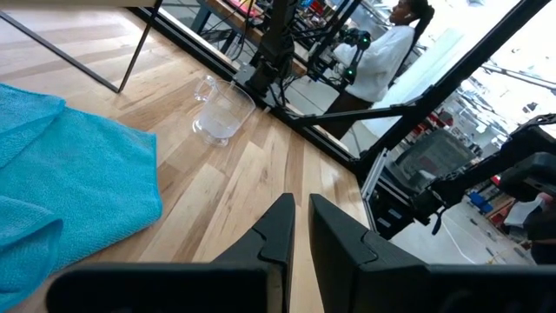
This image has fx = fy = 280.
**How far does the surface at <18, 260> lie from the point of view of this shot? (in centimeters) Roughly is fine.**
18 cm.

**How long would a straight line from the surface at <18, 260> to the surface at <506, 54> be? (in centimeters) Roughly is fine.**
514 cm.

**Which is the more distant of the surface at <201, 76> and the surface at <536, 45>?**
The surface at <536, 45>.

